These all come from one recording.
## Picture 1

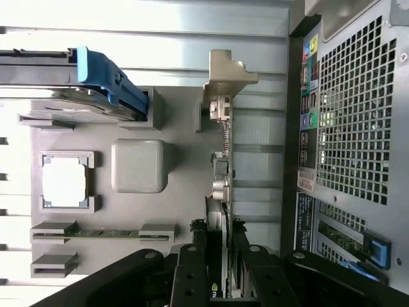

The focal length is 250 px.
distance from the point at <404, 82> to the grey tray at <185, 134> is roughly 18.9cm
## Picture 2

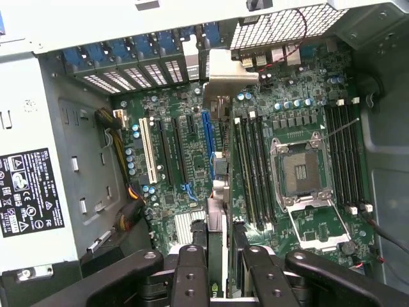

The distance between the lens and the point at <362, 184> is 33.9cm.
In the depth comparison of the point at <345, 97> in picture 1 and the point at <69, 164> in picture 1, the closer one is the point at <345, 97> in picture 1.
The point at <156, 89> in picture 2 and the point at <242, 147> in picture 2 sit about 13.7cm from each other.
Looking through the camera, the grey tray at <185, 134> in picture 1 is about 27.1cm away.
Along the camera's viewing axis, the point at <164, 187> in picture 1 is 13.7cm out.
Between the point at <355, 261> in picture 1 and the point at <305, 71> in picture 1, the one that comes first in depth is the point at <355, 261> in picture 1.
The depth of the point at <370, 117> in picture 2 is 32.4cm.
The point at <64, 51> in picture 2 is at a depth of 20.9cm.
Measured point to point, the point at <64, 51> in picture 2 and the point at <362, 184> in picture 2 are 37.8cm apart.
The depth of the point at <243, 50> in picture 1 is 27.2cm.
